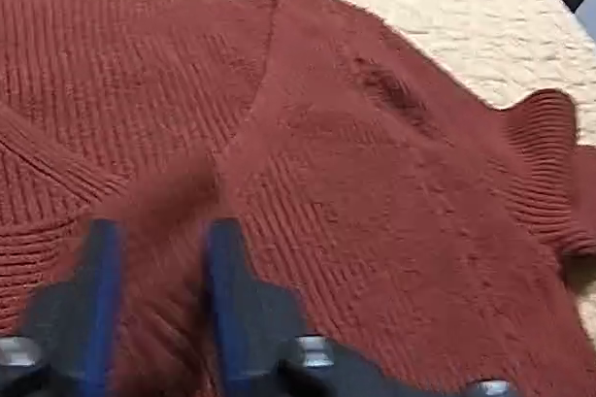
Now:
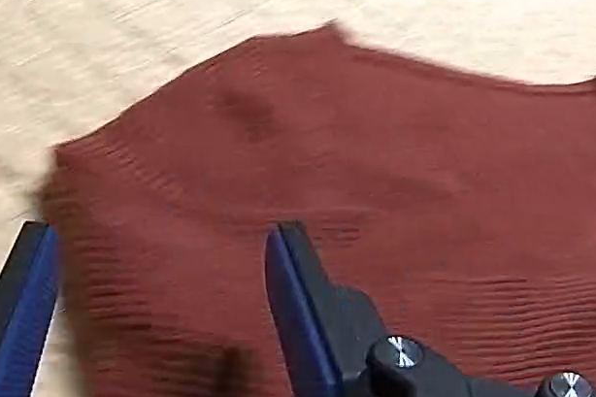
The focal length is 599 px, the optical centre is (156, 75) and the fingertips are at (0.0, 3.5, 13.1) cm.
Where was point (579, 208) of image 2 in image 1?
[214, 126]
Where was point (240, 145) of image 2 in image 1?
out of view
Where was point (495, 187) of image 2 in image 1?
[85, 109]
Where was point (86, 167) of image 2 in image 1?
out of view
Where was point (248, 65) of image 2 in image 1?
out of view
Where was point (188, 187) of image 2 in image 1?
out of view
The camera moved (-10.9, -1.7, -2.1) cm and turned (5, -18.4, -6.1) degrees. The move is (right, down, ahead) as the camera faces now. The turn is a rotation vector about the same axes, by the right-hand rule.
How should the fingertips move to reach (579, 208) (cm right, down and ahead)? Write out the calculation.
In image 1: (214, 126)
Lens distortion: too large to triangulate
Depth ≈ 21.6 cm
Right of the camera ≈ 19.2 cm
Down from the camera ≈ 6.0 cm
Offset = (right, down, depth) - fingertips = (19.2, 6.0, 21.6) - (0.0, 3.5, 13.1) = (19.2, 2.5, 8.5) cm
If I closed now, would that point be between the fingertips? no
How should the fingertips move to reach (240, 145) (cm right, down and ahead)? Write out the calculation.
In image 1: out of view, so can't triangulate
Depth ≈ 21.3 cm
Right of the camera = (x - centre x) · depth / focal length = (240 - 156) · 21.3 / 599 = 3.0 cm
Down from the camera = (y - centre y) · depth / focal length = (145 - 75) · 21.3 / 599 = 2.5 cm
Offset = (right, down, depth) - fingertips = (3.0, 2.5, 21.3) - (0.0, 3.5, 13.1) = (3.0, -1.0, 8.2) cm
If I closed now, would that point be between the fingertips? no
